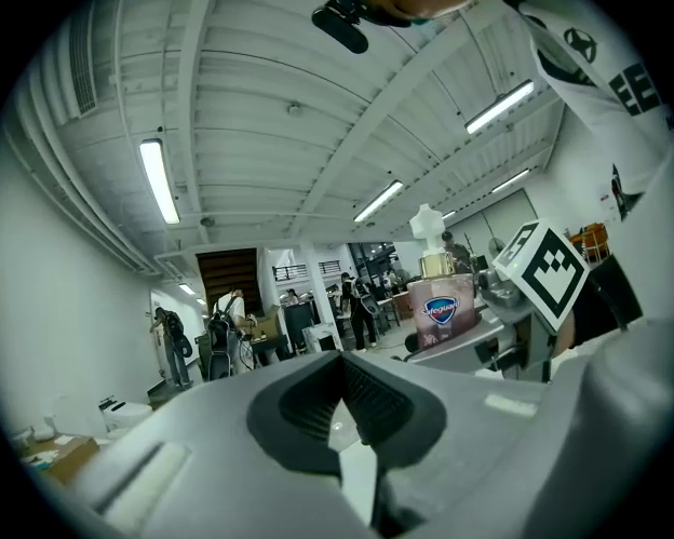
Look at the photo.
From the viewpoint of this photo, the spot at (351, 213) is 336 cm away.
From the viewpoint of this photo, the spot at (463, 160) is 222 cm away.
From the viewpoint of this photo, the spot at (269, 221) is 281 cm away.
